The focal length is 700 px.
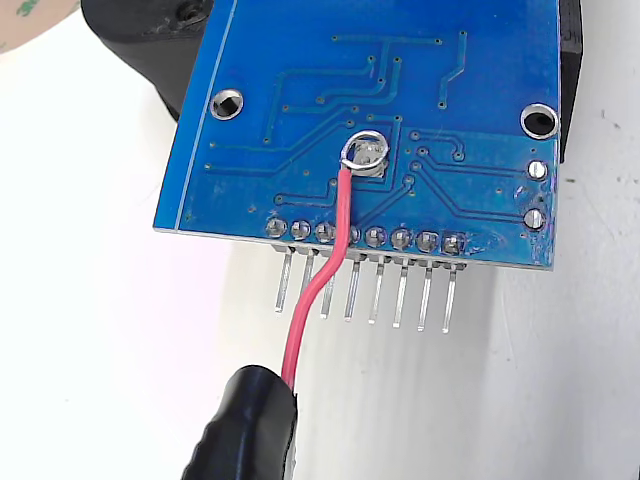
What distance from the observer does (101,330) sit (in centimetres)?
23.6

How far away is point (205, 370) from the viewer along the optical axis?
0.222m

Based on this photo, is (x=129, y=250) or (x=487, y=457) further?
(x=129, y=250)

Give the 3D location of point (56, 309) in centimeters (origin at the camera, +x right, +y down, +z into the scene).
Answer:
(-10.8, 2.6, 24.4)

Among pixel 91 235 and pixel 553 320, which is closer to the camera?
pixel 553 320

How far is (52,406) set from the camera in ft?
0.760

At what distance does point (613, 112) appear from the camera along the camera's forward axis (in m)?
0.217

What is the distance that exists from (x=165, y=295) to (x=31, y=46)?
0.523ft

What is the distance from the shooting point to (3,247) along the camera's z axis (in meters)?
0.260

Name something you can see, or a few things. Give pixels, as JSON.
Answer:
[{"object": "thin red wire", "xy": [321, 280]}, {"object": "black taped sleeve", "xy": [246, 426]}, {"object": "glossy blue circuit board", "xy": [300, 59]}]

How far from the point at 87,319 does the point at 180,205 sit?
111 mm

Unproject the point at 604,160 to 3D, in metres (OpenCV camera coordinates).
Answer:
(0.088, -0.027, 0.213)

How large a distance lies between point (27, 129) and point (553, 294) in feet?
0.752

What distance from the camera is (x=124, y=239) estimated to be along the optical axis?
0.245m

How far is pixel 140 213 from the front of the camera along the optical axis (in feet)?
0.810

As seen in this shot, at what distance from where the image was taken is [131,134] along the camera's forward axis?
25.9cm

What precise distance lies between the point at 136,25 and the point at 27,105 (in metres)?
0.137

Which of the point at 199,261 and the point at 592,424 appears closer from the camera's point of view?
the point at 592,424
